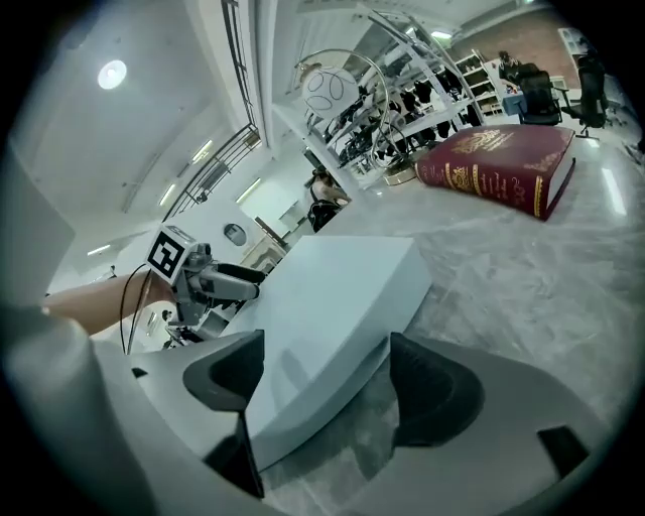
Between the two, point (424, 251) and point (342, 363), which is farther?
point (424, 251)

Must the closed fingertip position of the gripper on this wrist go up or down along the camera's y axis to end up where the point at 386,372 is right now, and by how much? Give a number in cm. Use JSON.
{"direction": "down", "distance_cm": 4.4}

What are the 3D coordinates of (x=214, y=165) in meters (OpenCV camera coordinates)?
(-3.514, -2.995, 3.698)

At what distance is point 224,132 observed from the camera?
4.956 metres

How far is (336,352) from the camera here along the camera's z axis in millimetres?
97

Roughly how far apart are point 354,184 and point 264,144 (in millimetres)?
3346

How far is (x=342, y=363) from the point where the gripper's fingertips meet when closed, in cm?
3.0

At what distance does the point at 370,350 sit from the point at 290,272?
0.164 m

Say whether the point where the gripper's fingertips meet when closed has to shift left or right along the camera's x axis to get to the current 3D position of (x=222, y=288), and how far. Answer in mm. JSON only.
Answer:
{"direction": "left", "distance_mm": 146}

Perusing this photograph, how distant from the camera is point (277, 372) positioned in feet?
0.379

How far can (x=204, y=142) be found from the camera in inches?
177.93

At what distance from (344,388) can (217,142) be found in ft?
29.988

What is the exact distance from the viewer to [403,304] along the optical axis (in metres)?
0.120

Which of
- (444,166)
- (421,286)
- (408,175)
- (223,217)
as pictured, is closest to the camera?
(421,286)

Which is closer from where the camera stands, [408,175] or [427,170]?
[427,170]

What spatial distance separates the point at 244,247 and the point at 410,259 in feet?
11.887

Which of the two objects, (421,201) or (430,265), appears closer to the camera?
(430,265)

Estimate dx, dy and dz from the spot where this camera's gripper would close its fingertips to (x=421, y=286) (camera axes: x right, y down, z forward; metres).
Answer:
(0.098, -0.028, 0.022)

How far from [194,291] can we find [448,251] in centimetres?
36.0

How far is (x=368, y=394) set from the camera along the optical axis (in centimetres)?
10.4

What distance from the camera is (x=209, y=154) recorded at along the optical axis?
5.355 metres

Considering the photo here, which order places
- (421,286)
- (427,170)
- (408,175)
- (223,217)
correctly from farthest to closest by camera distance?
(223,217) > (408,175) > (427,170) > (421,286)

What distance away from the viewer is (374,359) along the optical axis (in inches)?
4.37

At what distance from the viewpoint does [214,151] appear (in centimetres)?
545.8

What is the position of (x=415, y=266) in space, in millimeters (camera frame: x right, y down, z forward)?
(80, 5, 123)

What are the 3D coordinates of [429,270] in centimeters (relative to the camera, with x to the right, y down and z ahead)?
(11.7, 1.1, 15.1)
